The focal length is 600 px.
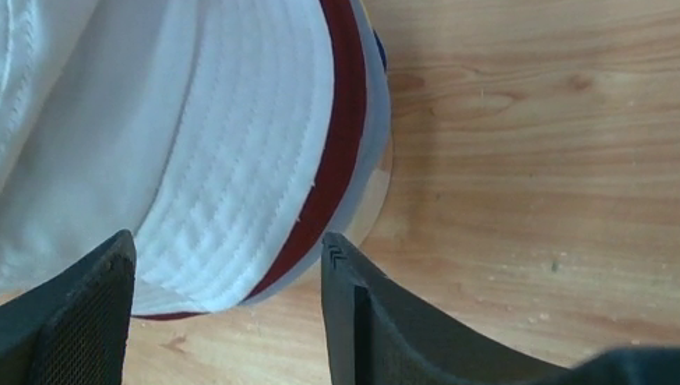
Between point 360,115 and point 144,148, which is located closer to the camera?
point 144,148

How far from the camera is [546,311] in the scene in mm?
293

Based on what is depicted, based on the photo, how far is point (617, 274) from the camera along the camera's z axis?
282 mm

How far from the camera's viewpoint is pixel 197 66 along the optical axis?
0.598 ft

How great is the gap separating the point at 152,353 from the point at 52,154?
290mm

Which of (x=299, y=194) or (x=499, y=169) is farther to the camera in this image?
(x=499, y=169)

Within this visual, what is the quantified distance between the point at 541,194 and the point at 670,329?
0.076 m

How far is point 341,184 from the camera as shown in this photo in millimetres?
212

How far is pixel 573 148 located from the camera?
0.300m

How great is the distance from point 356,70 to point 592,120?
139 millimetres

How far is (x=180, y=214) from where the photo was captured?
191 mm

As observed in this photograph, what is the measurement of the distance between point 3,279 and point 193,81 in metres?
0.089

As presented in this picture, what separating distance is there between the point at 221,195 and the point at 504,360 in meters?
0.132

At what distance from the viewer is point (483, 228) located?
1.032 ft

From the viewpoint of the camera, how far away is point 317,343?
0.351 metres

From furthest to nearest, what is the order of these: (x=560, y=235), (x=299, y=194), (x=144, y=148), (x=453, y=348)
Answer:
(x=560, y=235) → (x=299, y=194) → (x=144, y=148) → (x=453, y=348)

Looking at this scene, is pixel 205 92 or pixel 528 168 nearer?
pixel 205 92

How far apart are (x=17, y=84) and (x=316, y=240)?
116mm

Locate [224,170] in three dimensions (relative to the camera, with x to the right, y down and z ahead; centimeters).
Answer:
(-3.8, -0.7, 19.2)

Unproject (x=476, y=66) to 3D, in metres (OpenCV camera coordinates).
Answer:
(0.072, -0.068, 0.333)

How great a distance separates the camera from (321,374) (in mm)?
346

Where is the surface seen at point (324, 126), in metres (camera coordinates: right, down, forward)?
(-0.006, -0.022, 0.201)

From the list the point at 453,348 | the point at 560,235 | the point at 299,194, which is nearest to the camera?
the point at 453,348
